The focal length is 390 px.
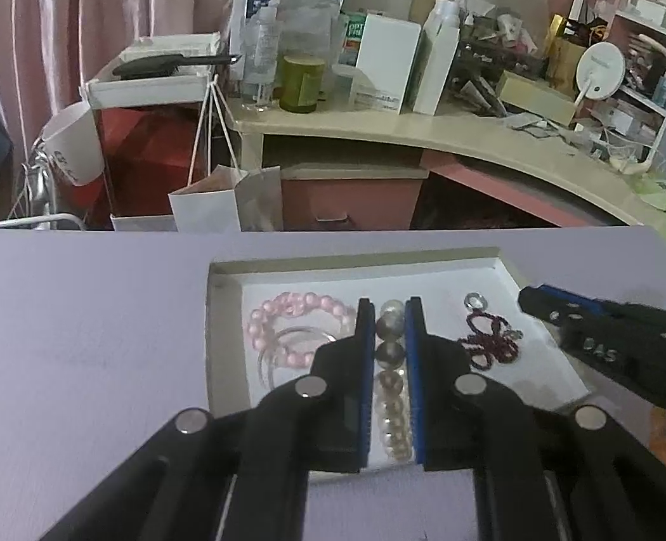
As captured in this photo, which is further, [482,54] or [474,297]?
[482,54]

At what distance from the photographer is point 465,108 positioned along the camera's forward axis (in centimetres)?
82.9

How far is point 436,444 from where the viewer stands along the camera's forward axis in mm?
67

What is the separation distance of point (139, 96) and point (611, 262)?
72.6 centimetres

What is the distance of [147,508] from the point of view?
0.181 ft

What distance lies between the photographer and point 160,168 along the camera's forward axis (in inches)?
23.66

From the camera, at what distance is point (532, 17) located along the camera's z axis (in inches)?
33.87

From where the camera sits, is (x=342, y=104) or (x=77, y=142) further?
(x=342, y=104)

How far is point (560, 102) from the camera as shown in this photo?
80.9 cm

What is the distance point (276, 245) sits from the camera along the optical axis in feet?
1.284

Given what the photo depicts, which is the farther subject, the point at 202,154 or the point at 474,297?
the point at 202,154

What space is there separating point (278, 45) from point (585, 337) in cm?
62.8

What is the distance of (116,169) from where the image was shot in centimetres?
58.5

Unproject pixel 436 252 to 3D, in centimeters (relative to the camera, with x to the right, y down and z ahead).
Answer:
(10.2, -1.7, 37.4)

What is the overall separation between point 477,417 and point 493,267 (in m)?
0.359

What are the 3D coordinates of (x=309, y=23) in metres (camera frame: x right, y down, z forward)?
(-0.055, -0.435, 0.596)

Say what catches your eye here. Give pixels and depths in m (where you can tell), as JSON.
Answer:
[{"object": "pink bead bracelet", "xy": [284, 309]}, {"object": "cluttered desk", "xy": [455, 125], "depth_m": 0.743}, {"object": "silver ring", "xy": [477, 301]}, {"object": "pearl strand", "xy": [392, 385]}, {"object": "white shallow tray", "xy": [354, 263], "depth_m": 0.357}, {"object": "dark red bead bracelet", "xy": [487, 341]}]

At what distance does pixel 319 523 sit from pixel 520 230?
0.416 meters
